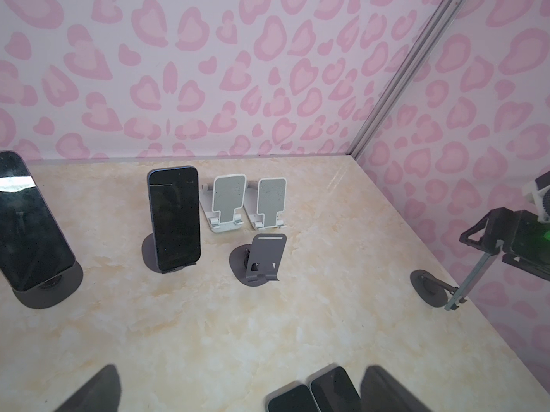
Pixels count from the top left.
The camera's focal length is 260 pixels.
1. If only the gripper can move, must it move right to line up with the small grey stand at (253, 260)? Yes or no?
yes
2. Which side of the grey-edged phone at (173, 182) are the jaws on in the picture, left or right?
right
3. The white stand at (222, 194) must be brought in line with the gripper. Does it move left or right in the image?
right
